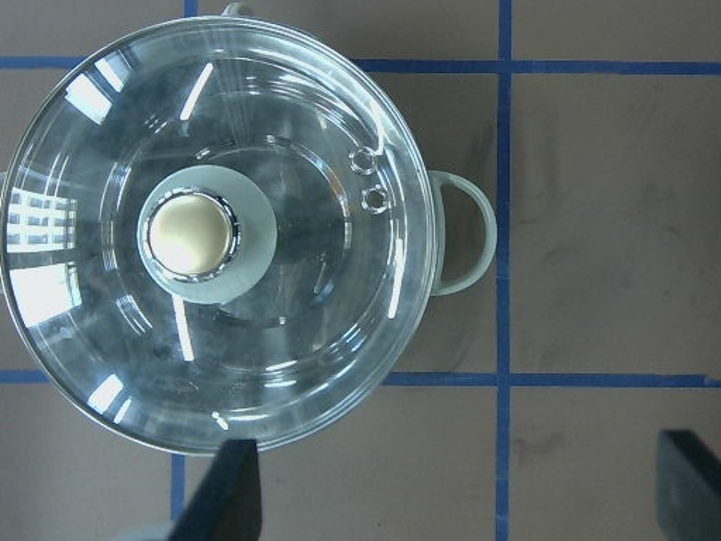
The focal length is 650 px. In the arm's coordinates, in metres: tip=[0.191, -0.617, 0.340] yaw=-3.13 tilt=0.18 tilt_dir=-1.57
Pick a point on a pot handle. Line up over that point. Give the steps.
Pot handle: pixel (440, 179)
Where the gripper would land: (422, 320)
Gap right in the image ≈ 0.010 m
Gap up in the image ≈ 0.095 m
Image right, in the arm's axes = (cos(yaw), sin(yaw)) = (cos(-3.13), sin(-3.13)) = (-1.000, -0.012)
Image up, in the arm's axes = (-sin(yaw), cos(yaw)) = (0.012, -1.000)
Move = gap right · image right + gap up · image up = 0.010 · (-1.000, -0.012) + 0.095 · (0.012, -1.000) = (-0.009, -0.095) m
Goal = tip + move = (0.191, -0.617) + (-0.009, -0.095) = (0.182, -0.712) m
Distance to move = √((-0.009)² + (-0.095)²) = 0.095 m
Already lined up (within 0.02 m)? 0.095 ≥ 0.02, so no
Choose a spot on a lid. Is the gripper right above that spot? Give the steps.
Lid: pixel (218, 224)
Where the gripper would land: (422, 320)
Gap right in the image ≈ -0.099 m
Gap up in the image ≈ 0.064 m
Image right, in the arm's axes = (cos(yaw), sin(yaw)) = (cos(-3.13), sin(-3.13)) = (-1.000, -0.012)
Image up, in the arm's axes = (-sin(yaw), cos(yaw)) = (0.012, -1.000)
Move = gap right · image right + gap up · image up = -0.099 · (-1.000, -0.012) + 0.064 · (0.012, -1.000) = (0.100, -0.063) m
Goal = tip + move = (0.191, -0.617) + (0.100, -0.063) = (0.291, -0.680) m
Distance to move = √(0.100² + (-0.063)²) = 0.118 m
Lined up (within 0.02 m)? 0.118 ≥ 0.02, so no
